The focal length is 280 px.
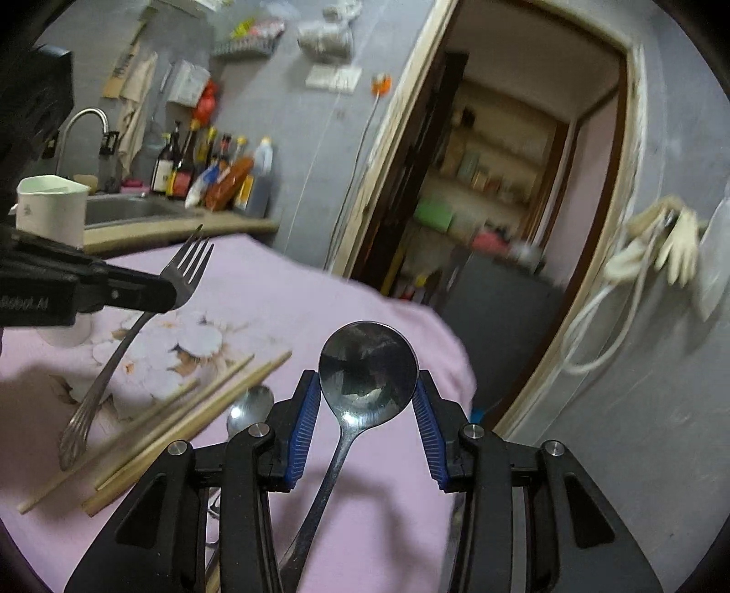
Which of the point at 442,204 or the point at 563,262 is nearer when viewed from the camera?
the point at 563,262

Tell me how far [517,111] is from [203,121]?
2031 mm

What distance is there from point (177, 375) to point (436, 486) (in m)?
0.218

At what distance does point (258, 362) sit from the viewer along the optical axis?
242 millimetres

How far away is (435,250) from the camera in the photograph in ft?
6.437

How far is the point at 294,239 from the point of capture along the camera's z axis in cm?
82.4

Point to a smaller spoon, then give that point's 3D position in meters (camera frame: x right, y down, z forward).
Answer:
(251, 406), at (-0.076, 0.070, 0.174)

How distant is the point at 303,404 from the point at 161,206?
2.749ft

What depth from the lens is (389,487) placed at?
15.9cm

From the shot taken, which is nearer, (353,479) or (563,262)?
(353,479)

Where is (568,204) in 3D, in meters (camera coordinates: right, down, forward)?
(1.220, -0.592, 1.246)

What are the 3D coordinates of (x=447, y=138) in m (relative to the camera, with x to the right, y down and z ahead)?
(0.608, -1.180, 1.686)

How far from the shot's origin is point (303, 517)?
12.2 cm

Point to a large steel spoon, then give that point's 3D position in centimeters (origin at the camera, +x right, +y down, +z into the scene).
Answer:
(368,372), at (0.3, 2.8, 11.2)

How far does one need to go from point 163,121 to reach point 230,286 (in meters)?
0.879

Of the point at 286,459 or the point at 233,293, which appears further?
the point at 233,293

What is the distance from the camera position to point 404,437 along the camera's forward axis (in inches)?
8.21

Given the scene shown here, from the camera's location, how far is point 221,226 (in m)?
0.600

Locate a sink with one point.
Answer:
(123, 212)

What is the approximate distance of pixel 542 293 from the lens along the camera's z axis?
97.4cm
